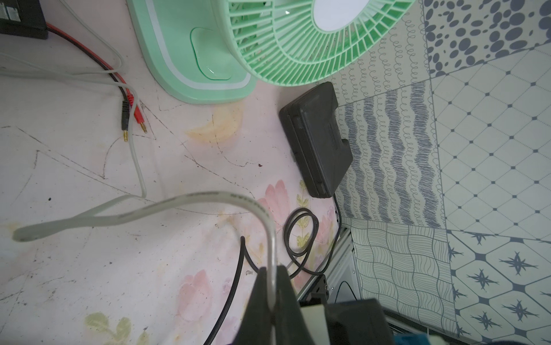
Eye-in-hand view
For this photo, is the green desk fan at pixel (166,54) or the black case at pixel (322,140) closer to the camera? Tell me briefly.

The green desk fan, it seems.

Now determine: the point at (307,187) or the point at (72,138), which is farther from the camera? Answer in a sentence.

The farther one is the point at (307,187).

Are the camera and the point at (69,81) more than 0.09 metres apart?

yes

